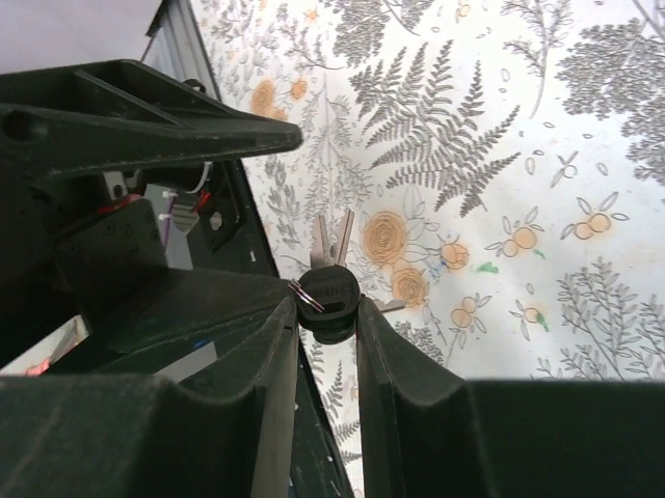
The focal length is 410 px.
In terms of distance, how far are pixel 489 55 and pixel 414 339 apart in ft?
0.613

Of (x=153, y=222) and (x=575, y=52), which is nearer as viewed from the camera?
(x=153, y=222)

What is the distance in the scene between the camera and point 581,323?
207 mm

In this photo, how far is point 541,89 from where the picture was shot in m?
0.228

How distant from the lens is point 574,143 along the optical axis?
0.705 feet

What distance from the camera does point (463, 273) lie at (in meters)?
0.252

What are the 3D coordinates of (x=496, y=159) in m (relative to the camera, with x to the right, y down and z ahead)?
(0.098, -0.056, 0.243)

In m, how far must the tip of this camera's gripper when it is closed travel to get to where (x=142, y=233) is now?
0.097

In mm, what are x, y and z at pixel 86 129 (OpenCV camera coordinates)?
(-70, -35, 114)

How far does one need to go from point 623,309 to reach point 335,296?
5.96 inches

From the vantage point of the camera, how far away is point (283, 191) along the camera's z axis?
37.9cm

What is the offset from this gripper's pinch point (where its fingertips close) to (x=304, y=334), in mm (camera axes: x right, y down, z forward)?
(-22, 50, 197)

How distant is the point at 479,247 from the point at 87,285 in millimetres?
206

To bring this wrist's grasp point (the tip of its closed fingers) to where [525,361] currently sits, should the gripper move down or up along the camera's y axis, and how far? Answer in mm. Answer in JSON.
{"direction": "down", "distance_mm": 41}

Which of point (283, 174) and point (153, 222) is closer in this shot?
point (153, 222)

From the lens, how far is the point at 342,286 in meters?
0.139

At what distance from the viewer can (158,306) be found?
17.0 cm

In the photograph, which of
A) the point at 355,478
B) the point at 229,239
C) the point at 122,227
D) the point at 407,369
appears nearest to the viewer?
the point at 407,369

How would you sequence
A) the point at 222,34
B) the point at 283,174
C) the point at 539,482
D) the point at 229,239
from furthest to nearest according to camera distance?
the point at 222,34
the point at 229,239
the point at 283,174
the point at 539,482

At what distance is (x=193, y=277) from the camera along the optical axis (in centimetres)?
18.9

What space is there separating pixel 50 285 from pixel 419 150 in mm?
226

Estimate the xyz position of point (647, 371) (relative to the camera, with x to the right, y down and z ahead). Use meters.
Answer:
(0.146, 0.055, 0.187)

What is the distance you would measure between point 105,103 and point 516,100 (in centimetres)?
21.3

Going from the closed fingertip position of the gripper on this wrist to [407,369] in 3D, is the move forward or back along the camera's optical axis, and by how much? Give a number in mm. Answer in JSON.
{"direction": "back", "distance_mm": 68}

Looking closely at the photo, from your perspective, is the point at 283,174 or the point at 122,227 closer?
the point at 122,227

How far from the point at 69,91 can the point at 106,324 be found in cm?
8.7

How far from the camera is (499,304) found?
236mm
